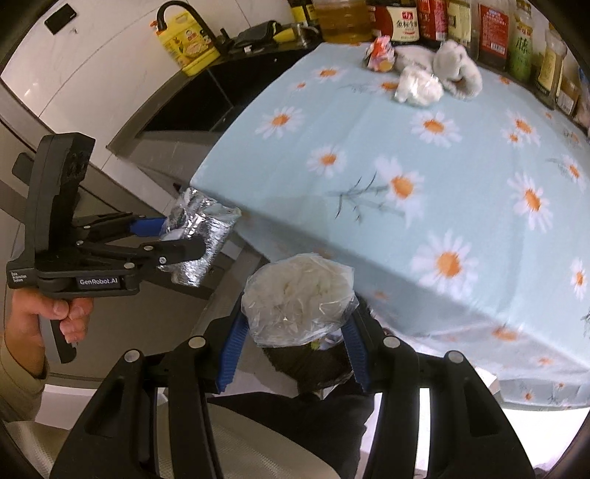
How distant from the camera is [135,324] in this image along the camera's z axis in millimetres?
813

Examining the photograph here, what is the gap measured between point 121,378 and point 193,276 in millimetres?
137

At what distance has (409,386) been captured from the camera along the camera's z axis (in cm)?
5.2

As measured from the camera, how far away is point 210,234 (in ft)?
0.59

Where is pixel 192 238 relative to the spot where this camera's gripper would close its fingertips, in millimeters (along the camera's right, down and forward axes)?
(-81, -41, 40)

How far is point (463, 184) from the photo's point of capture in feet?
0.51

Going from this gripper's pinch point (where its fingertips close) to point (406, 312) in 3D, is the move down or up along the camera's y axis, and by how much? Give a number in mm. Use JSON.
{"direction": "down", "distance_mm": 51}

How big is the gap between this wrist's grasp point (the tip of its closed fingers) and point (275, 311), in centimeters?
3.2

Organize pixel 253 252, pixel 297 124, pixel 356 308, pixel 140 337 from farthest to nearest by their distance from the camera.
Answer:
pixel 253 252, pixel 140 337, pixel 297 124, pixel 356 308

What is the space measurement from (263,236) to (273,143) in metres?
0.14

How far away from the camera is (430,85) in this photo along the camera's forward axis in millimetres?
166

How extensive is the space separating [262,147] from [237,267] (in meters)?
1.03

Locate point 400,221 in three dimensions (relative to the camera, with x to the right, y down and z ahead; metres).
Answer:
(0.086, -0.018, 0.164)

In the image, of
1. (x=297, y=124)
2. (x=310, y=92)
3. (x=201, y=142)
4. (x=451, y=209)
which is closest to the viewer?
(x=451, y=209)

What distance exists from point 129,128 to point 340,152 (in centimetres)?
64.9

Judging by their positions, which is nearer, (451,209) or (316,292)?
(316,292)

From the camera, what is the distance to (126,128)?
1.557 ft

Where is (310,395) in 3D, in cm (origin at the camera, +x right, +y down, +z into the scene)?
(7.7, 64.4, 80.8)

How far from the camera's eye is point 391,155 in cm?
18.9

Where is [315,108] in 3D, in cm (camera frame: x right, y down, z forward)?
(3.0, -17.2, 24.9)

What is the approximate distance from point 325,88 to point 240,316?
12.24 inches

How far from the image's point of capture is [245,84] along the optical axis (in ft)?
1.80

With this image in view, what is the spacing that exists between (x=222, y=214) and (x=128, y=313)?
0.94 metres

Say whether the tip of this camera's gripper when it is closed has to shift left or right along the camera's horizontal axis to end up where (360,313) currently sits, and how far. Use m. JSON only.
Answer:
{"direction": "right", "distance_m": 0.030}

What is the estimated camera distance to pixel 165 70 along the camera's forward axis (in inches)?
18.87

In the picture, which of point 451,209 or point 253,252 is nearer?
point 451,209
